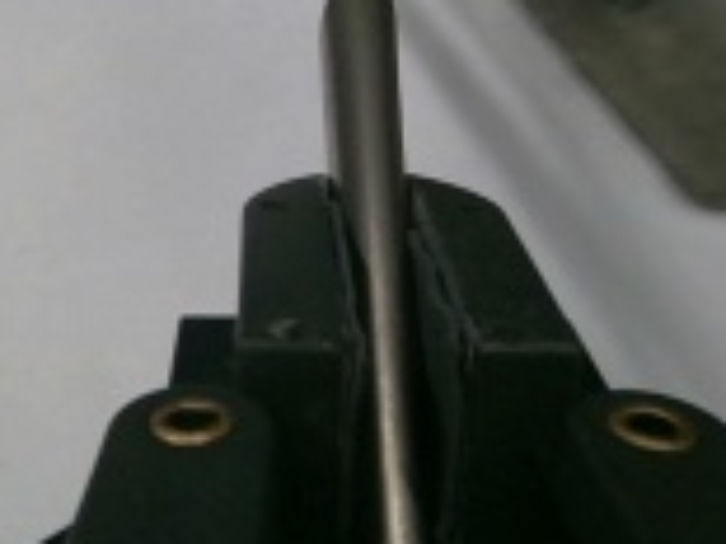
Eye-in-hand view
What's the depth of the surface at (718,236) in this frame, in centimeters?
22.0
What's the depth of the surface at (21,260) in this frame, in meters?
0.219
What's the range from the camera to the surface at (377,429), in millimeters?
87
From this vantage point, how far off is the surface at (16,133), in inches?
9.3
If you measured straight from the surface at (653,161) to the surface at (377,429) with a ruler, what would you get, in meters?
0.159
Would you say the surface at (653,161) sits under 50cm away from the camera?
yes
